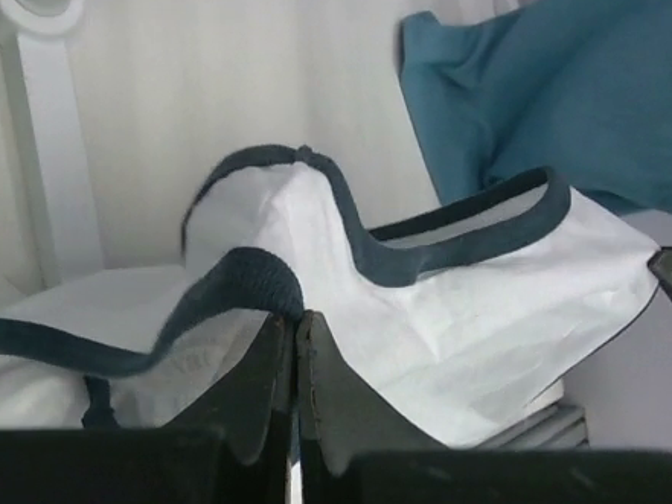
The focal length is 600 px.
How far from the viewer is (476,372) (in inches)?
10.78

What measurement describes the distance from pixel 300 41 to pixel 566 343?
1.089 feet

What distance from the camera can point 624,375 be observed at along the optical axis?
812 mm

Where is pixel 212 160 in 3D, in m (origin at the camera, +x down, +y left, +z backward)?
(-0.066, 0.089, -0.423)

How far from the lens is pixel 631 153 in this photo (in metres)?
0.572

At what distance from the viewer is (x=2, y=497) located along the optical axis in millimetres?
31

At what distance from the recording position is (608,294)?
318 millimetres

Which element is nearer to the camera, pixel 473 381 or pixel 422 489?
pixel 422 489

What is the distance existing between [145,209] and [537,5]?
479 mm

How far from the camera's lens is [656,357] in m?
0.785

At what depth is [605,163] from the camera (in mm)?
588

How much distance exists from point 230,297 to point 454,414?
6.62 inches

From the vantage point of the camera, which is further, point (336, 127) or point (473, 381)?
point (336, 127)

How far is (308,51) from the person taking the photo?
510mm

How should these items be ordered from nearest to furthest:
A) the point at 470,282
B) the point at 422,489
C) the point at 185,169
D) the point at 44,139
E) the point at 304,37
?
the point at 422,489 → the point at 470,282 → the point at 44,139 → the point at 185,169 → the point at 304,37

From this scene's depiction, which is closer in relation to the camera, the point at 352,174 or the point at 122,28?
the point at 122,28

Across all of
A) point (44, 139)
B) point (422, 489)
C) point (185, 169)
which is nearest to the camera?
point (422, 489)

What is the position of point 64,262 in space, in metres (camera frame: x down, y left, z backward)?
(0.006, 0.149, -0.315)

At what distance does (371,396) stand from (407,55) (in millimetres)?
564

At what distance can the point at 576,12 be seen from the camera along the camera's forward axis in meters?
0.624

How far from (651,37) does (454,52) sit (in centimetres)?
18.5

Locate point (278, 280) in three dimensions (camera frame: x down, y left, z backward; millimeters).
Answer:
(7, 14, -141)

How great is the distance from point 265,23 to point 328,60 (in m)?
0.074
